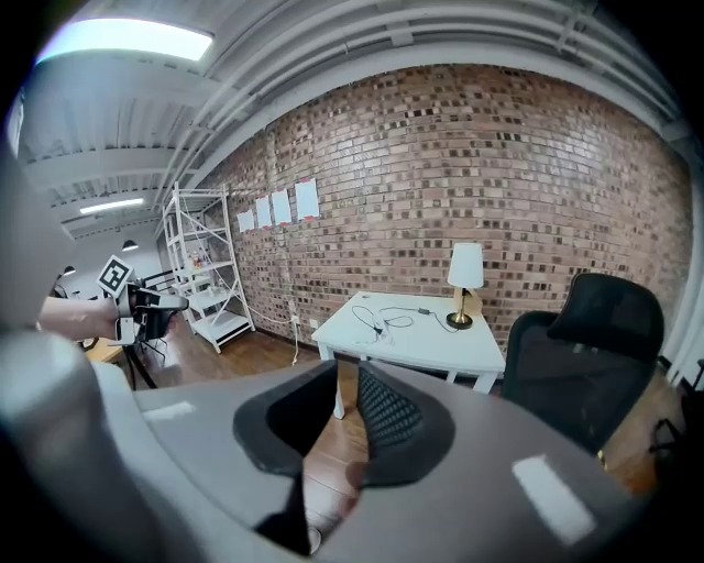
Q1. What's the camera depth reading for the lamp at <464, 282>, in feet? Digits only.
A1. 2.0

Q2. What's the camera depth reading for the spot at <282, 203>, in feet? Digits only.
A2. 4.4

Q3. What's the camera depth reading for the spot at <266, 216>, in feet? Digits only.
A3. 4.7

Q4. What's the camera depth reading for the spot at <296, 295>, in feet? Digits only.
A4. 5.1

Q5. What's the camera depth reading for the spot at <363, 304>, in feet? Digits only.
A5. 3.4

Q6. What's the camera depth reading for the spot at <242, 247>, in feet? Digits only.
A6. 5.7

